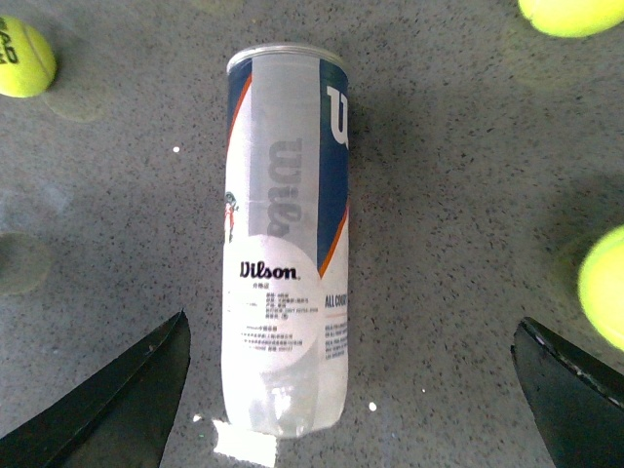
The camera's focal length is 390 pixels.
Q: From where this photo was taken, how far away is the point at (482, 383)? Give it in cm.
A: Depth: 22.6 cm.
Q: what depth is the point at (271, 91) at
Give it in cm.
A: The depth is 20.7 cm.
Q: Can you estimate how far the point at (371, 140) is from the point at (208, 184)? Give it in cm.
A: It's about 13.2 cm.
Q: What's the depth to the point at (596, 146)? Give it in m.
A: 0.217 m from the camera.
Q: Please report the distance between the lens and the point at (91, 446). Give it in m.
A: I'd say 0.063 m.
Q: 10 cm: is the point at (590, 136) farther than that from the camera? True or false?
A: True
